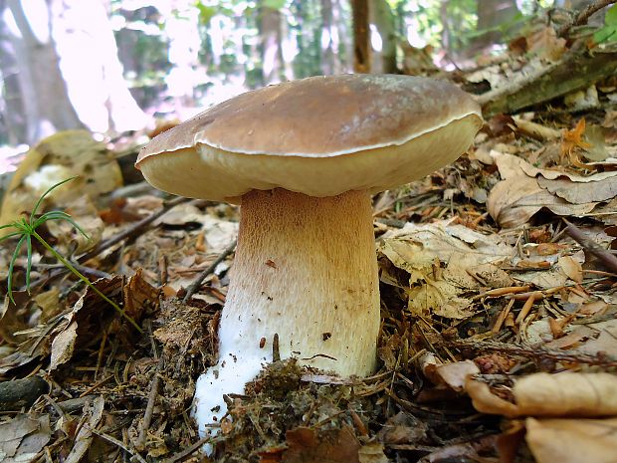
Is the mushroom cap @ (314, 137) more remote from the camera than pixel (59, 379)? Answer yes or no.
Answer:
No.
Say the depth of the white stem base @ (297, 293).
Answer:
21 centimetres, roughly.
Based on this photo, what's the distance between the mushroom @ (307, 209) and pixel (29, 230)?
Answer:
About 11 centimetres, straight-line.
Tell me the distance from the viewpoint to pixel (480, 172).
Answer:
About 33 centimetres from the camera.
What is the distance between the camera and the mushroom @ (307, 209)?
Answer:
That's 21 centimetres.
